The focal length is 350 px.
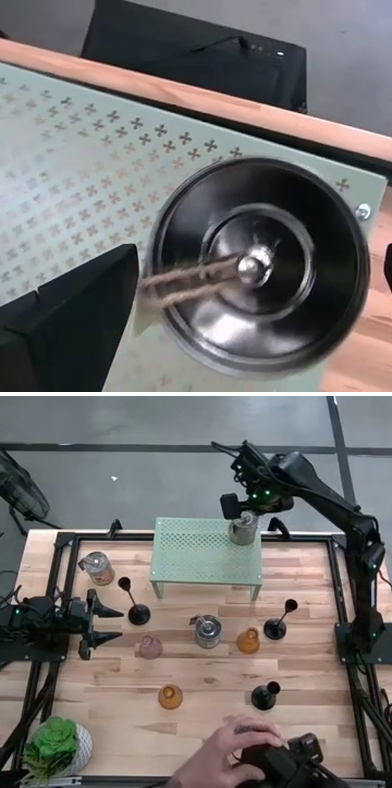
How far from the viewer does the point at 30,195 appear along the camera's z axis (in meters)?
0.24

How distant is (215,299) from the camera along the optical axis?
174mm

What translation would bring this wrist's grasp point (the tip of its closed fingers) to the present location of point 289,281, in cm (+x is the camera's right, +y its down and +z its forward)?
(2.2, 2.3, 6.2)

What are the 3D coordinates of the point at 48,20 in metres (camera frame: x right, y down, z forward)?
(-0.487, -0.584, 1.247)

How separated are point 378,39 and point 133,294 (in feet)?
4.29

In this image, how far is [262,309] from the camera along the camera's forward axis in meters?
0.17

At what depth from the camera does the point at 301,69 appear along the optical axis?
72.6 centimetres

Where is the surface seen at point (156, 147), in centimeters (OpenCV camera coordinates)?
(-2.3, -2.9, 22.0)

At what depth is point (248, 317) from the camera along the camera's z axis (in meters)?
0.17

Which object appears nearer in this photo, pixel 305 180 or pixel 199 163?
pixel 305 180

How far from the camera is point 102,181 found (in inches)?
9.11

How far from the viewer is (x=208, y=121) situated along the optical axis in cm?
34.0

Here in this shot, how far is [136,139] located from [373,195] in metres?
0.14

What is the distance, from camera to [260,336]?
16.5 cm

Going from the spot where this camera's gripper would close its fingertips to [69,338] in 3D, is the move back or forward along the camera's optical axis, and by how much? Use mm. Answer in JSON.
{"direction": "back", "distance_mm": 34}

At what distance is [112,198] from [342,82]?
1.11 metres

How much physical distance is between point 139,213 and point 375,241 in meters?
0.23

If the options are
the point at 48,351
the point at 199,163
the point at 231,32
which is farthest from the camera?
the point at 231,32

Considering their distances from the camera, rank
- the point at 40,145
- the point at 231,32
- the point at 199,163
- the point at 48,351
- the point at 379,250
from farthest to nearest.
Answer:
the point at 231,32, the point at 379,250, the point at 40,145, the point at 199,163, the point at 48,351

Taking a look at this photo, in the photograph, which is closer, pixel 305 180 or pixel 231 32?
pixel 305 180

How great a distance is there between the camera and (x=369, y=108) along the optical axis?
110.6cm

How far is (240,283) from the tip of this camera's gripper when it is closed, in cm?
7.0

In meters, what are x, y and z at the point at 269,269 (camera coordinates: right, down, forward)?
(0.037, 0.036, 0.171)

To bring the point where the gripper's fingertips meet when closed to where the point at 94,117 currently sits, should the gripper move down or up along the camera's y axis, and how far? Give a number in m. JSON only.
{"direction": "up", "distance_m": 0.069}

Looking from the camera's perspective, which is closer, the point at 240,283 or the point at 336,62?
the point at 240,283

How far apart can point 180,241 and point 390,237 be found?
0.760ft

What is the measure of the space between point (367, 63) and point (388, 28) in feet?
0.45
